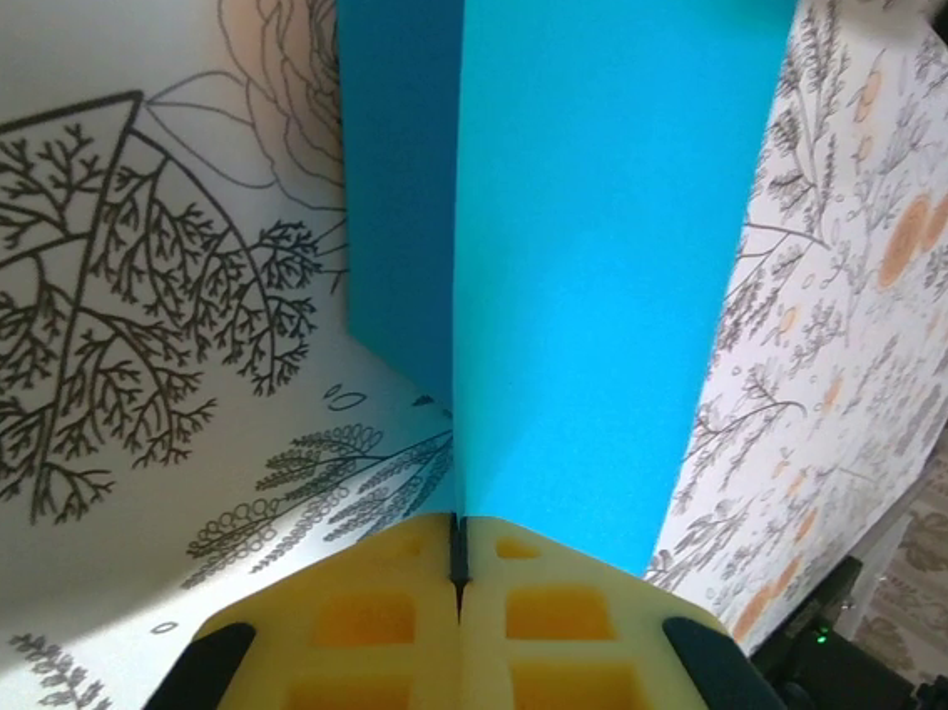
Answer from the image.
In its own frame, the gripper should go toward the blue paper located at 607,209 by 27 millimeters to the right and 38 millimeters up.
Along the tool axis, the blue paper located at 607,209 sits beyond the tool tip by 42 millimeters.
